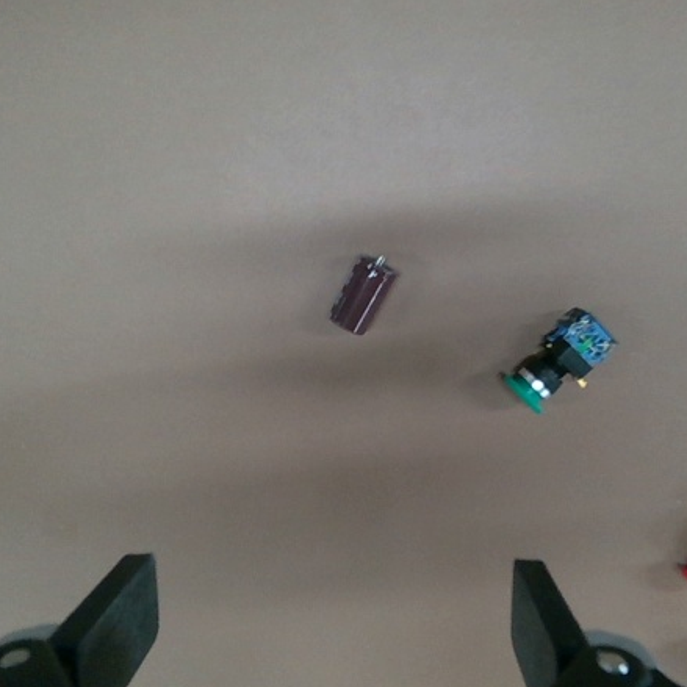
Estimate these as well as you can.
Query: Which side of the green-capped switch would you tap to send it toward the middle of the picture, left or right?
Result: right
Query: Which side of the green-capped switch do I nudge, right or left, so it ends up closer to the middle of the image?
Result: right
